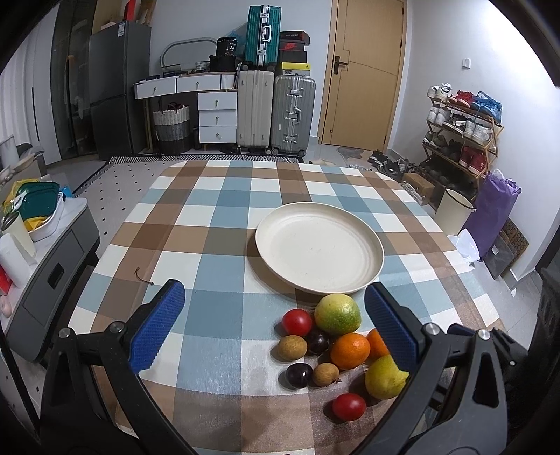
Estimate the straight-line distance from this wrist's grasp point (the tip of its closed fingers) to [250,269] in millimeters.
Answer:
167

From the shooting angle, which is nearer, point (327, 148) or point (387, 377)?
point (387, 377)

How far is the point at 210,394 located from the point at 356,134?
2.709 meters

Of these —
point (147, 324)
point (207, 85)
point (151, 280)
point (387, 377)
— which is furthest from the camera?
point (207, 85)

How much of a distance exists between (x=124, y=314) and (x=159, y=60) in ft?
8.321

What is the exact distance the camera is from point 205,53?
162.6 centimetres

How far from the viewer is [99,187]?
1294 mm

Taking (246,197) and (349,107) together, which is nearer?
(246,197)

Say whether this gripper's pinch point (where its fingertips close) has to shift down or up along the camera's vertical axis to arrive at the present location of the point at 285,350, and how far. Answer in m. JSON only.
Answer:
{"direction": "down", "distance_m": 0.092}

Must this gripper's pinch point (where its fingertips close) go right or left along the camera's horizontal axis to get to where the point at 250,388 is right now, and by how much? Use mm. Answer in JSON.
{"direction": "left", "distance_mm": 23}

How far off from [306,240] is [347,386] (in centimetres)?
22.7

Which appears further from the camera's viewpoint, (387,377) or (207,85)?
(207,85)

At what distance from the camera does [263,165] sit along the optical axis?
0.586 m

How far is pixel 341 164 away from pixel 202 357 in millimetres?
1954

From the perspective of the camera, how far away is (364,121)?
2.234 meters

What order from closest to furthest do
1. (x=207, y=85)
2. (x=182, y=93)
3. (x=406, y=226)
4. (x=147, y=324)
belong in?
1. (x=147, y=324)
2. (x=406, y=226)
3. (x=207, y=85)
4. (x=182, y=93)

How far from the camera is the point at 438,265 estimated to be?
0.314 meters

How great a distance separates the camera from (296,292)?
10.44 inches

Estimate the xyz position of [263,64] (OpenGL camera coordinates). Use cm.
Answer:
(-9.3, 130.3, -147.2)

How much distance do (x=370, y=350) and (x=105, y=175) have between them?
82.98 inches

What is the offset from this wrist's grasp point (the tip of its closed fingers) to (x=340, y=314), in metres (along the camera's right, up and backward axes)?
(0.066, -0.060, -0.063)

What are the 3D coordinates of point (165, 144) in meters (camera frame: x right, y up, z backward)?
(-1.019, 0.703, -1.758)

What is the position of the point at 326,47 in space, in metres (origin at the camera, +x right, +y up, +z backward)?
(0.549, 1.813, -1.696)

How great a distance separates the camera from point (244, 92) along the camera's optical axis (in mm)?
1573

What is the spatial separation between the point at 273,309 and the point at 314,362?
81 mm

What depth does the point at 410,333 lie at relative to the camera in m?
0.064

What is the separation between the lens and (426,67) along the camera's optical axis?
143.0 centimetres
